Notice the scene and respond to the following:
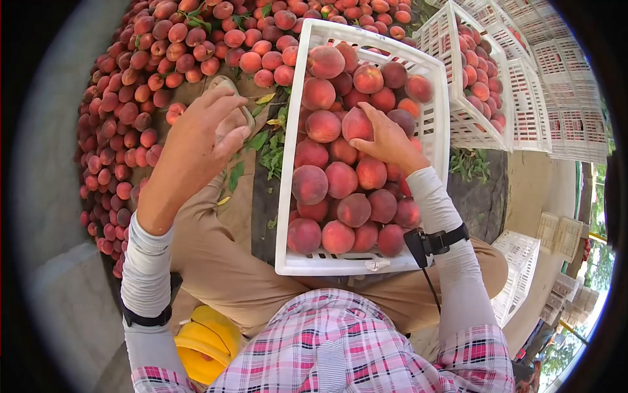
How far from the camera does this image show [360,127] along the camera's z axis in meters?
0.357

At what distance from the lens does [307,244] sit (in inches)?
15.15

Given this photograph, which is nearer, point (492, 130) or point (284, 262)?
point (284, 262)

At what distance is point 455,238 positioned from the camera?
0.253 m

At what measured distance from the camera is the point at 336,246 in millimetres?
382

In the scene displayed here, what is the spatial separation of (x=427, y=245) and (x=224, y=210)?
0.571 metres

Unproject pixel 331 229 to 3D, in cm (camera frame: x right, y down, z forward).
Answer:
(3.3, 5.3, 38.8)

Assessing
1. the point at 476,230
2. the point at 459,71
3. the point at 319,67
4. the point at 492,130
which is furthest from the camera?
the point at 476,230

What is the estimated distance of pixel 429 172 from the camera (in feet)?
0.905

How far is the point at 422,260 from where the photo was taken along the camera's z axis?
0.313 meters

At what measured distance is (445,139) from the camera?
35.9 cm

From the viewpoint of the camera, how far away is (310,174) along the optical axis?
1.157 ft

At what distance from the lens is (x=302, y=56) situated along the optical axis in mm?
290

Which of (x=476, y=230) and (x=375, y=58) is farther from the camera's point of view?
(x=476, y=230)

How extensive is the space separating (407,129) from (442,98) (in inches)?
5.17

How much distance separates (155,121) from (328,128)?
641mm

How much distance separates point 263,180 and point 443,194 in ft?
1.624

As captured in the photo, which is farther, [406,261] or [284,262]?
[406,261]

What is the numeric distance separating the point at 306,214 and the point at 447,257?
0.288 m

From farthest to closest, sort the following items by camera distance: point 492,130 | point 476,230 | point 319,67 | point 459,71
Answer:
1. point 476,230
2. point 492,130
3. point 459,71
4. point 319,67

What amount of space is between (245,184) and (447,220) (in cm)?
54.6

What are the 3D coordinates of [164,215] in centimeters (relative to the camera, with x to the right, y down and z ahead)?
(-13.5, 1.2, 14.3)

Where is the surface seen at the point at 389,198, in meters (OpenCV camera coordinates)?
(0.156, -0.009, 0.403)
